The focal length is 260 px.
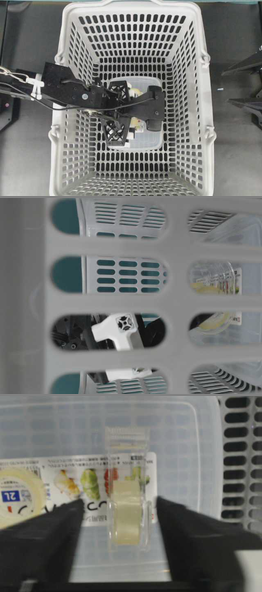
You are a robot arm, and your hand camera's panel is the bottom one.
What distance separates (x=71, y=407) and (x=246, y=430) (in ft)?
0.52

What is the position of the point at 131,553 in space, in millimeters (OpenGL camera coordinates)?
(4, -53, -223)

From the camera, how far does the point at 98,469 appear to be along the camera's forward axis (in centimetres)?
19.6

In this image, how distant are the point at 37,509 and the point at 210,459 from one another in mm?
141

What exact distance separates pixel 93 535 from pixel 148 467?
7.0 cm

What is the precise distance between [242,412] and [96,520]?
0.534ft

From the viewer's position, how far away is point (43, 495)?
193 millimetres

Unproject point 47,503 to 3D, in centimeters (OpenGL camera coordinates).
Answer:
(-6.0, -0.9, -19.7)

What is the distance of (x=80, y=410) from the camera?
0.632 feet

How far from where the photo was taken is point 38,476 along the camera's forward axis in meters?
0.19

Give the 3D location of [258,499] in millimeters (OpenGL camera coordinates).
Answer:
(126, -7, -246)

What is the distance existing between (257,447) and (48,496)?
19.1 cm

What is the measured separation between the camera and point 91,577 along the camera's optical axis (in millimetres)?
224

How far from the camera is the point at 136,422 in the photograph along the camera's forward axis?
19.8 centimetres

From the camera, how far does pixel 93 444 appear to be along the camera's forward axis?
0.638ft

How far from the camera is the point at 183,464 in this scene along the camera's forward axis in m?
0.21

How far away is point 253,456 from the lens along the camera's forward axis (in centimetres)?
24.2

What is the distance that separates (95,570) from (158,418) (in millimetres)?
135
